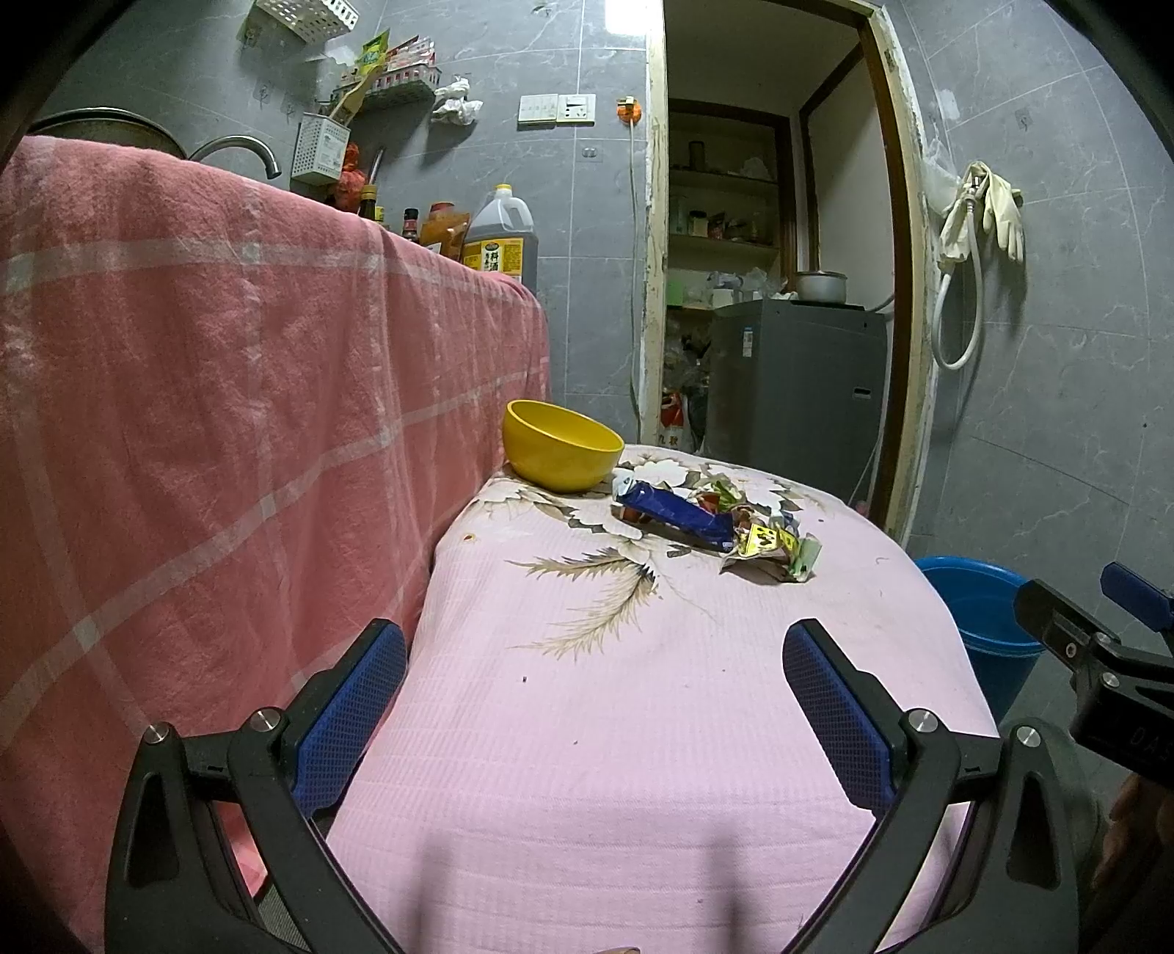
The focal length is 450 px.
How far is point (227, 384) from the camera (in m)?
0.123
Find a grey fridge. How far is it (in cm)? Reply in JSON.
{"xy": [797, 372], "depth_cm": 124.7}
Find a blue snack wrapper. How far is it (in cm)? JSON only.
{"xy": [662, 505], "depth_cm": 40.7}
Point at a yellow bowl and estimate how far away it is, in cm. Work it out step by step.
Position in the image: (564, 452)
Endpoints: (501, 426), (610, 470)
Apparent span = √((610 − 501)² + (470 − 426)²) = 118 px
Physical span ≈ 12.3 cm
Depth = focal length × physical span ÷ apparent span = 450 × 12.3 ÷ 118 = 46.9 cm
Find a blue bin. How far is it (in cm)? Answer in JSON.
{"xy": [960, 584], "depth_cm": 51.3}
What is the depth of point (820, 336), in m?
1.212
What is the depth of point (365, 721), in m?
0.082
